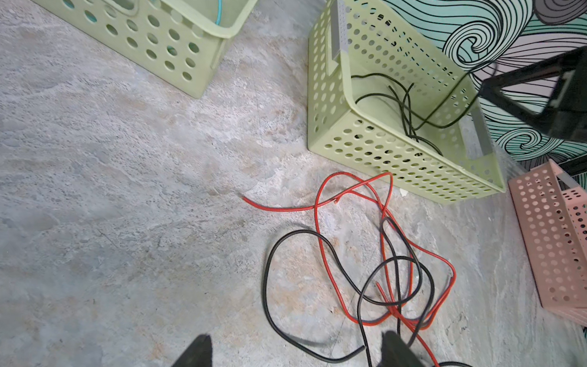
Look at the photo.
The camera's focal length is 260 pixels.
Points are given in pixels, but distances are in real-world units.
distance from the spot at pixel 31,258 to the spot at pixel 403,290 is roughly 32.7 cm
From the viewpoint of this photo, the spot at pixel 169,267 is 18.5 cm away.
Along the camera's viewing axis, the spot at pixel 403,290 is 29.3 cm out.
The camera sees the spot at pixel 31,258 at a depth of 15.2 cm.
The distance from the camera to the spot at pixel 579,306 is 41.2 cm.
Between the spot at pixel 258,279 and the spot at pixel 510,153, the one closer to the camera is the spot at pixel 258,279.
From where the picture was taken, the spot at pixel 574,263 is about 43.2 cm away.
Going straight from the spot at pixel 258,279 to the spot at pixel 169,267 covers 6.9 cm.
